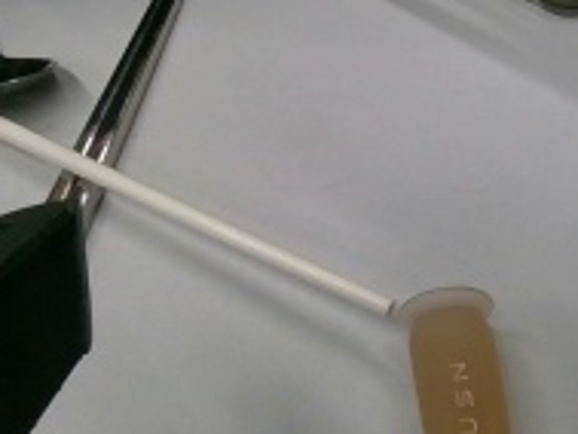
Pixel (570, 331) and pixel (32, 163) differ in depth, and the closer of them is pixel (570, 331).
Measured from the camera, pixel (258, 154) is 200 mm away.
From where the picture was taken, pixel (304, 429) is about 147 mm away.
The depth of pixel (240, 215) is 187 mm.
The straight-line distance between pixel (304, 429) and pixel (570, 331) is 63 mm.
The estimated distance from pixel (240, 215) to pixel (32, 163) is 76 mm.
